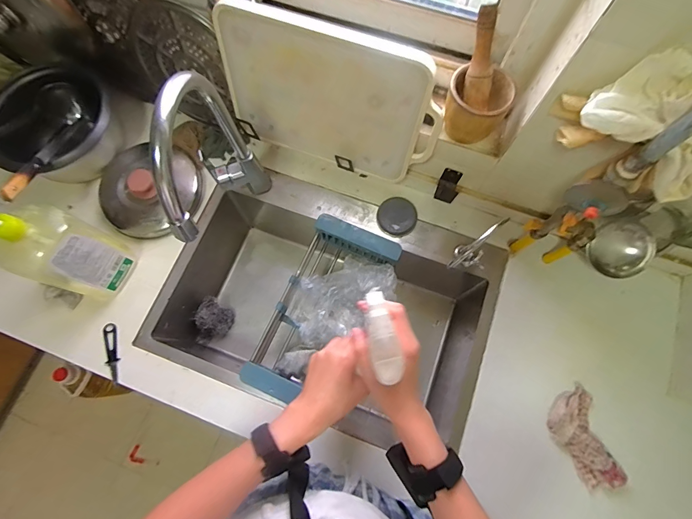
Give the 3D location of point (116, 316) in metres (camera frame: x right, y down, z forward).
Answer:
(-0.463, 0.115, 0.728)

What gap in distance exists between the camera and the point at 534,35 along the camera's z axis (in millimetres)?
531

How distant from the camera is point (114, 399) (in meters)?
1.408

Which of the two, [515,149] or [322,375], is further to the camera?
[515,149]

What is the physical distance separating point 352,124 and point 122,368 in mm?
637

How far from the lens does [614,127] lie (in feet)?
1.357

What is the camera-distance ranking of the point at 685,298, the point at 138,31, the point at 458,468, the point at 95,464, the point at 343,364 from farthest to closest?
the point at 95,464
the point at 685,298
the point at 138,31
the point at 343,364
the point at 458,468

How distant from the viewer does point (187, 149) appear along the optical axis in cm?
83.1

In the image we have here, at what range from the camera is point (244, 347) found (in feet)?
3.073

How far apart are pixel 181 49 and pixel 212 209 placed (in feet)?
1.029

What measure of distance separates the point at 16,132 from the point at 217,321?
576 millimetres

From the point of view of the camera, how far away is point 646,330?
746mm

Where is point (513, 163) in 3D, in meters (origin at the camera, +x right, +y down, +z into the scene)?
(0.305, -0.175, 0.656)

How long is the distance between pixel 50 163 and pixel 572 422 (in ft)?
3.513

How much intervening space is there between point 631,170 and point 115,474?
1.827 meters

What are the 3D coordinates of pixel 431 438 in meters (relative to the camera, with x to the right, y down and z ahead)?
(0.096, 0.200, 0.403)

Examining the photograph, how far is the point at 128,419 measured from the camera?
55.42 inches

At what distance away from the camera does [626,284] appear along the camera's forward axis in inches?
30.37

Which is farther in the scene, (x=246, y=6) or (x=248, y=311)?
(x=248, y=311)

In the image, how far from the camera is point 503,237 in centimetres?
76.8

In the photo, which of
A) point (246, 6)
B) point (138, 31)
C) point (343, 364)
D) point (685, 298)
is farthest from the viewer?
point (685, 298)

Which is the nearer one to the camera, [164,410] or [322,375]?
[322,375]

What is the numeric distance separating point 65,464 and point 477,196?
1783 millimetres
